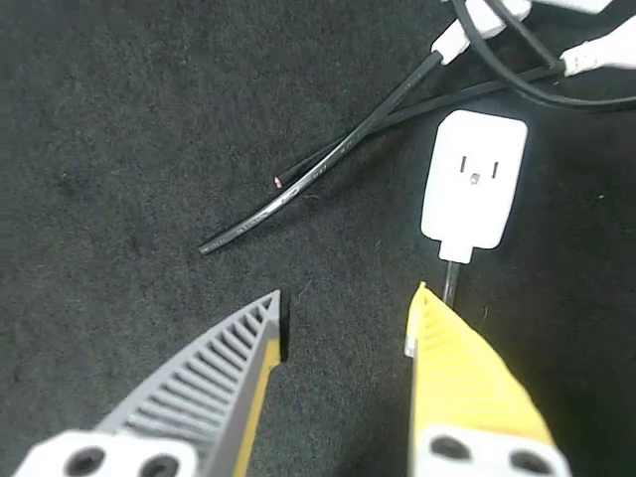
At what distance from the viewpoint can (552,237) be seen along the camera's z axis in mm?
187

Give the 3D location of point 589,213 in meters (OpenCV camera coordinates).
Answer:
(0.116, -0.008, 0.186)

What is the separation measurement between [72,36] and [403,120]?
0.15 metres

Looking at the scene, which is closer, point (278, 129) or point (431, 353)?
point (431, 353)

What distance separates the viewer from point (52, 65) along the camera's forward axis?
201 millimetres

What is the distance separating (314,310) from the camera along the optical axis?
19.5cm

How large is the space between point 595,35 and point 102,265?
0.23 m

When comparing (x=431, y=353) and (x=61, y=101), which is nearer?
(x=431, y=353)

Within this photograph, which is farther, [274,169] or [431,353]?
[274,169]

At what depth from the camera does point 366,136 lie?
191 mm

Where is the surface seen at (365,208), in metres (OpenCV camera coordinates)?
(0.025, -0.011, 0.192)

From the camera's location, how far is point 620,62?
0.18m

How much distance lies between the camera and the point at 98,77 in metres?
0.20

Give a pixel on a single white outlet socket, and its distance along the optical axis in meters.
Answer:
[475, 179], 0.171 meters

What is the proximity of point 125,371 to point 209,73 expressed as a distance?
5.37 inches

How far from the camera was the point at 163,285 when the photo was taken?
0.20 m

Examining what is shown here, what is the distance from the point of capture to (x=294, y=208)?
0.19m

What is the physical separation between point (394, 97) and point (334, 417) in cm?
13.8
